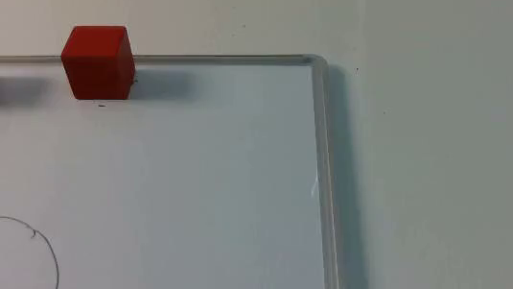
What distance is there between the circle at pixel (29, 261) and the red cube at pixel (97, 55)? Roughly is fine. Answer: About 19 cm
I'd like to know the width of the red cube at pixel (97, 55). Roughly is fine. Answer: About 7 cm
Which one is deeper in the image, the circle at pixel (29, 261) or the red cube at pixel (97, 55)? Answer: The red cube
